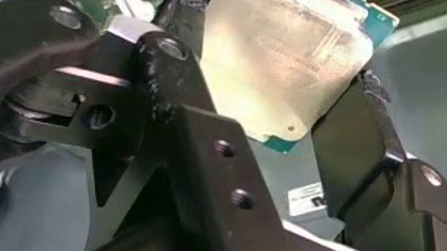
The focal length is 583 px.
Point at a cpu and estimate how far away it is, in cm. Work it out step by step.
Position in the image: (288, 50)
Endpoints: (204, 8), (345, 89)
Size in pixels = √((345 - 204)² + (89 - 8)²) = 163 px
Real size ≈ 4.2 cm
Depth = focal length · real size / size in pixels = 583 · 4.2 / 163 = 15.0 cm
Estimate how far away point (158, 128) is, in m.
0.09
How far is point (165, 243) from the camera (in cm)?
7.5
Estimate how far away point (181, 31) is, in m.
0.13
